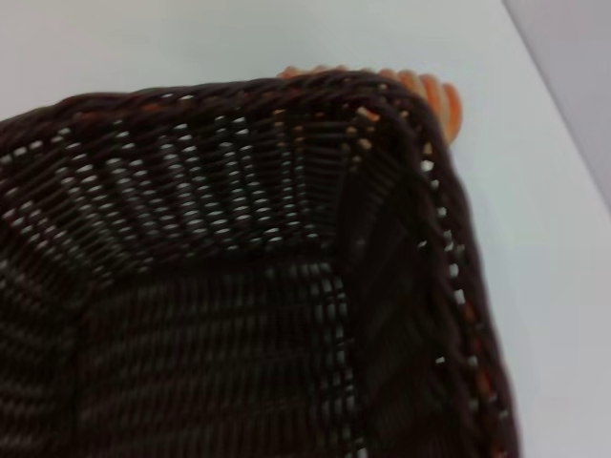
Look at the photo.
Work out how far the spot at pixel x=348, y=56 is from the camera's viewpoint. Depth: 19.5 inches.
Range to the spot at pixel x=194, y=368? Its depth is about 14.3 inches.
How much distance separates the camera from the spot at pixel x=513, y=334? The depth is 15.6 inches.
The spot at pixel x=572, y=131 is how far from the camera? That's 19.2 inches.
